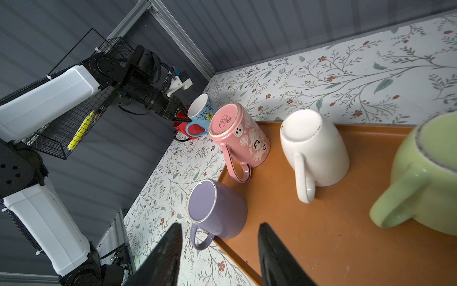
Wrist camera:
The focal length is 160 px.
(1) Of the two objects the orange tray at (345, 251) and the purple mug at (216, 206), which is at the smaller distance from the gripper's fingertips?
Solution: purple mug
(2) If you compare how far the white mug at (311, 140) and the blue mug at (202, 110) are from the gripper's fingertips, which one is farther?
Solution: blue mug
